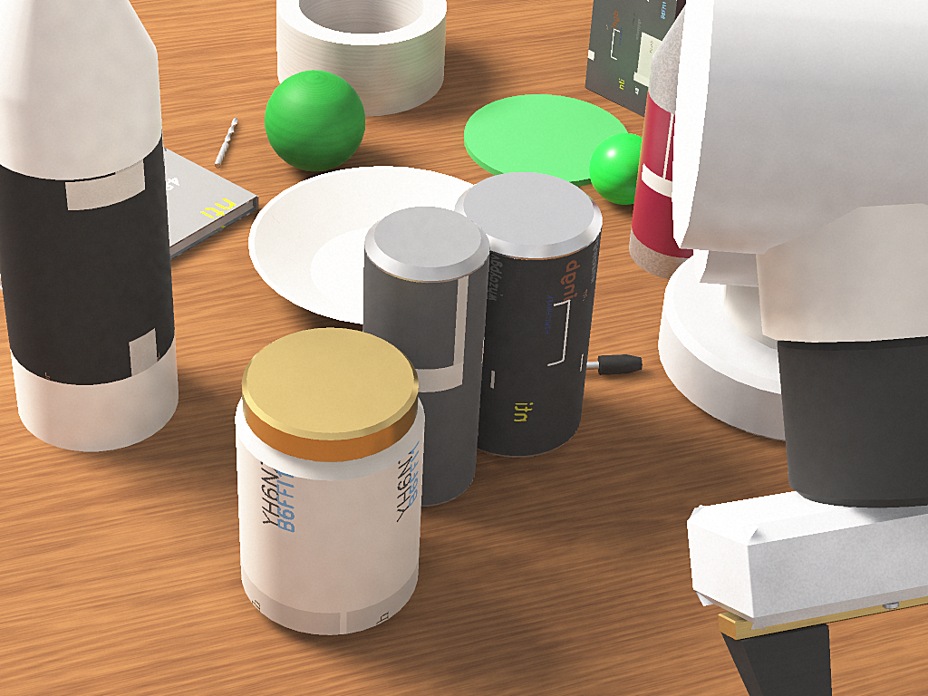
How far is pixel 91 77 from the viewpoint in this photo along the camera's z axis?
758 millimetres

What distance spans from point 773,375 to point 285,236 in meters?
0.273

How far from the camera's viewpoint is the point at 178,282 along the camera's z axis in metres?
0.979

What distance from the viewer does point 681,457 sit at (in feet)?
2.912

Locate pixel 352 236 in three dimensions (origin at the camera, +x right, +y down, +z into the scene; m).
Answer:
(-0.060, -0.060, 1.011)

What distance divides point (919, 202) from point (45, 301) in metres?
0.426

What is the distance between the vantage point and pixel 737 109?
20.36 inches

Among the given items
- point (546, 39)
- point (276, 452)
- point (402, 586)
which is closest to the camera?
point (276, 452)

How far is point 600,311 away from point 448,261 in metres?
0.217

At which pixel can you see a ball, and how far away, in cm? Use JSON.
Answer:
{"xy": [616, 168], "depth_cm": 102.9}

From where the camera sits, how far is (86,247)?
80.1 cm

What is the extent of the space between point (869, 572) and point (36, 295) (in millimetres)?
416

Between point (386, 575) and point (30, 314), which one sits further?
point (30, 314)

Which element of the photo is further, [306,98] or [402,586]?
[306,98]

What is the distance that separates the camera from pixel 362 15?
3.856ft

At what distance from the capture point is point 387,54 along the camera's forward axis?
1.095 meters

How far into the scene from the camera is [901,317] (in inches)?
21.02

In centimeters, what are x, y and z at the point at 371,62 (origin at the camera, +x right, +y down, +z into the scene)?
(-5.4, -16.7, 109.5)
